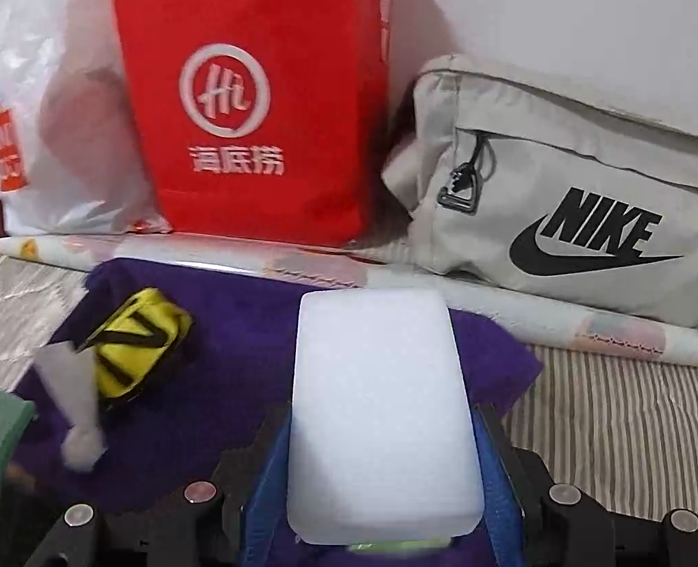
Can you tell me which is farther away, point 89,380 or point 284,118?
point 284,118

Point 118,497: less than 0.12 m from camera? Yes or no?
no

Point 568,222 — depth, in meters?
about 0.280 m

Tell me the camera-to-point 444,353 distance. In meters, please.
about 0.122 m

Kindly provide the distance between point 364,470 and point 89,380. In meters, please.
about 0.233 m

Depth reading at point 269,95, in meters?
about 0.313 m

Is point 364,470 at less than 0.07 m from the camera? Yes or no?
no

